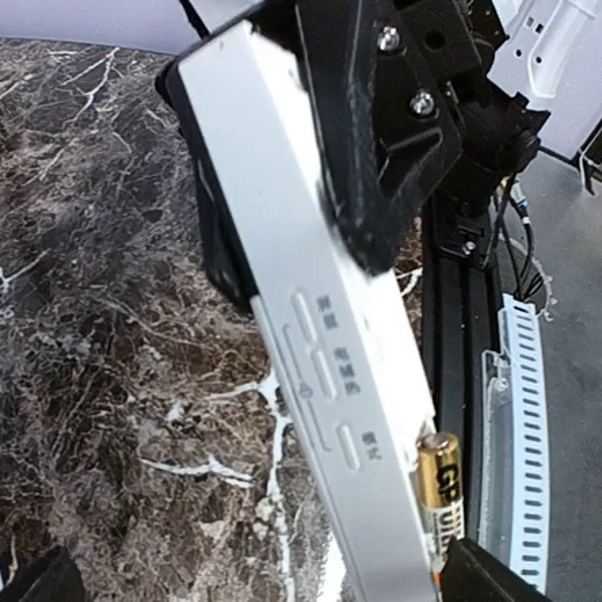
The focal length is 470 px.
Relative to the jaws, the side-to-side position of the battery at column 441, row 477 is 4.0 cm right.
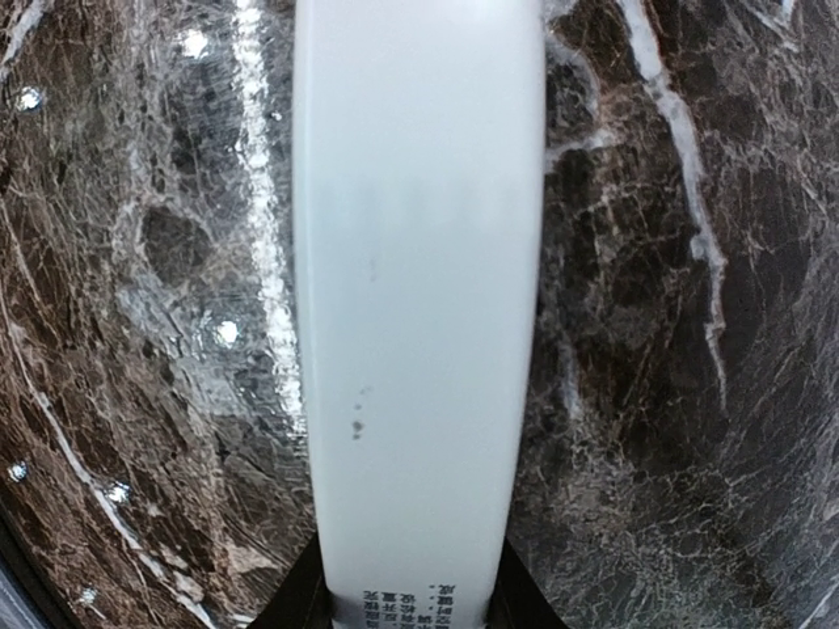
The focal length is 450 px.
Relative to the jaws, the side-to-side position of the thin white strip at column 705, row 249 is 5.5 cm right.
